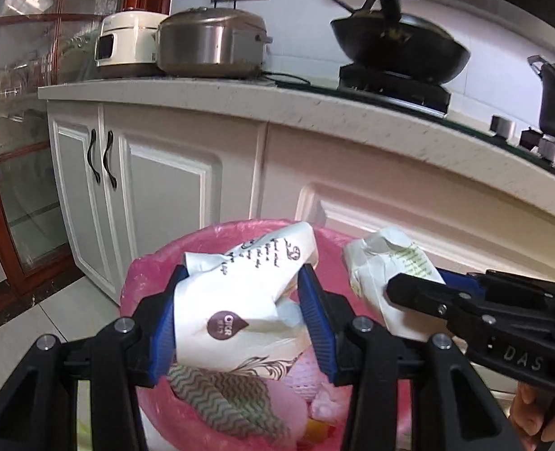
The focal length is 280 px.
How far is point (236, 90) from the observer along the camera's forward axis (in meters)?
0.30

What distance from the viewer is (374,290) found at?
0.533ft

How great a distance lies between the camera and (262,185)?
37.3 centimetres

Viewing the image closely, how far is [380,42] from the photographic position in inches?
14.59

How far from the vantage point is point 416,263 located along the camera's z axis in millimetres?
158

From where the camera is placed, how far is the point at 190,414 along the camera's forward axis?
0.11 meters

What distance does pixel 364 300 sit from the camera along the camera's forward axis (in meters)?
0.17

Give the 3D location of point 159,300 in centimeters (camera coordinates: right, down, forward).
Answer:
(-4.1, 2.7, 9.0)

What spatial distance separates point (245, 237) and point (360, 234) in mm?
150

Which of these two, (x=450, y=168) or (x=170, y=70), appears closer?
(x=450, y=168)

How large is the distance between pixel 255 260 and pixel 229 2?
1061 mm

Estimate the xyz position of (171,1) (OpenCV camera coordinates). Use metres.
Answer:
(-0.425, -0.957, 0.837)

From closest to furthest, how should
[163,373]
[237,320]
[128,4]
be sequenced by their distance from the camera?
[163,373] → [237,320] → [128,4]

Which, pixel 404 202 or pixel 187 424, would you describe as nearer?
pixel 187 424

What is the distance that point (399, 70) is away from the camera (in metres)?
0.41

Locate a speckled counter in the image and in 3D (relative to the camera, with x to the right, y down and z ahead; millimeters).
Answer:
[291,105], at (17, -129, 283)

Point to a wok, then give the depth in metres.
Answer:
(399,47), 0.361 metres

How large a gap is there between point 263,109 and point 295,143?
57 millimetres

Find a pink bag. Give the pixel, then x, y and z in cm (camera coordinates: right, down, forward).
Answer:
(151,281), at (-8.9, 4.1, 18.1)

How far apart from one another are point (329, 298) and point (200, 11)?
2.371 feet

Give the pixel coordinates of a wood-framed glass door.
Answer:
[20,87]
